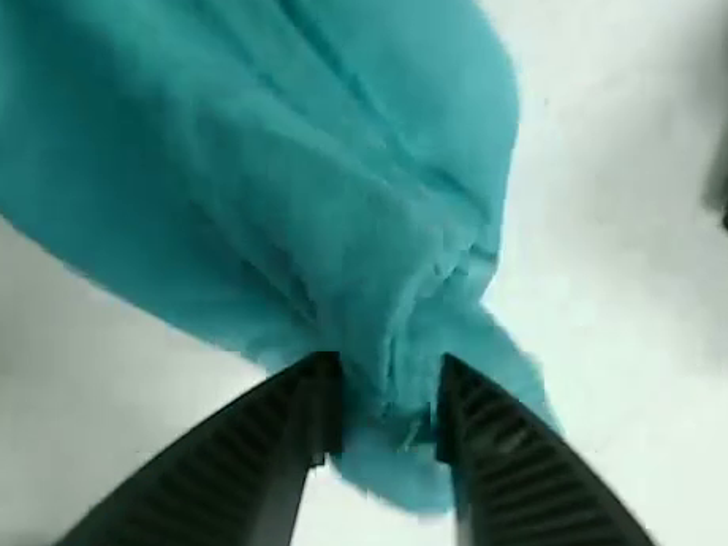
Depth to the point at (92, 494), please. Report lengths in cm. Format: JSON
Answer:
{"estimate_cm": 23.4}
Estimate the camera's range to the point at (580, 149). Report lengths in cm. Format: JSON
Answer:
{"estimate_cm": 23.6}
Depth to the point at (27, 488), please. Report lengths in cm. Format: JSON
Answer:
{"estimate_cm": 23.1}
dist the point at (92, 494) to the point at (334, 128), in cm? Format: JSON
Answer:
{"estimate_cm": 14.1}
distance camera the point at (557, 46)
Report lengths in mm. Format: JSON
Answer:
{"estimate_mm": 231}
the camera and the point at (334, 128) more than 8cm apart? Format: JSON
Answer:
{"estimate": true}
